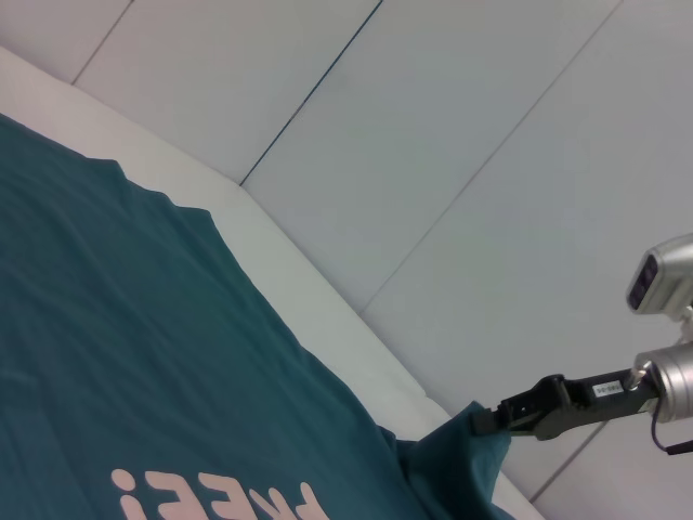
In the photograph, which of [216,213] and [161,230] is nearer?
[161,230]

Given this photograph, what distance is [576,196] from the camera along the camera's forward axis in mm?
913

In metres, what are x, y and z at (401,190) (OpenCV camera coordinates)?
(0.101, -0.123, 1.075)

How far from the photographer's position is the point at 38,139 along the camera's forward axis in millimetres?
654

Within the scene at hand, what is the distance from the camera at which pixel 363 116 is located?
3.750ft

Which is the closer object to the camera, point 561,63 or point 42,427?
point 42,427

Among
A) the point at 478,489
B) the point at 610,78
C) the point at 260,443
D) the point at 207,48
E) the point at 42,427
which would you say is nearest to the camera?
the point at 42,427

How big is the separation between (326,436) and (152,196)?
358mm

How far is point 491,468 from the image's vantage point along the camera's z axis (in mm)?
571

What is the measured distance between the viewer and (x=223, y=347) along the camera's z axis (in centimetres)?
55.5

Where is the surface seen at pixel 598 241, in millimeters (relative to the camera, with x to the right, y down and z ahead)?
(345, -32, 886)

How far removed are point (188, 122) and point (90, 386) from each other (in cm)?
80.8

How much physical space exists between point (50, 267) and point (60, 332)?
0.078m

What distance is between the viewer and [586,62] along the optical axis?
3.068 ft

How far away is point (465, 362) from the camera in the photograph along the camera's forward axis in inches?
37.64

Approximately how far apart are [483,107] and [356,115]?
0.771 feet

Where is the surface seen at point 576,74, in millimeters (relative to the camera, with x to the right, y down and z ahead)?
(335, -270, 941)

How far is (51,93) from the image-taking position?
0.847m

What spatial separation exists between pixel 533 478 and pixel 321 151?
644 millimetres

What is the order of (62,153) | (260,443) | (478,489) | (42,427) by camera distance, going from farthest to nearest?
(62,153) > (478,489) > (260,443) > (42,427)

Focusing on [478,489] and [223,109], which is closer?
[478,489]

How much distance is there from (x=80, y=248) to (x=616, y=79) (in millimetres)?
740

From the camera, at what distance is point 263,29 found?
3.575 ft
